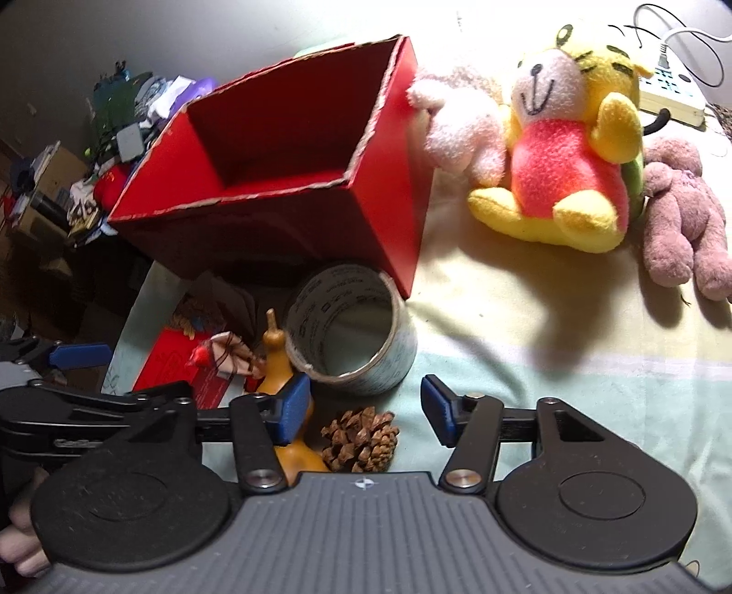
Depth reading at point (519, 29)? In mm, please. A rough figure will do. Roughly 410 millimeters.
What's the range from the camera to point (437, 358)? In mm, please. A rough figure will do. That's 241 millimeters.
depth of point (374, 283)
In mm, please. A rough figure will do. It's 241 millimeters away.
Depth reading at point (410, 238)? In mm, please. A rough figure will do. It's 259 millimeters away.
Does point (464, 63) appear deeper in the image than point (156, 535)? yes
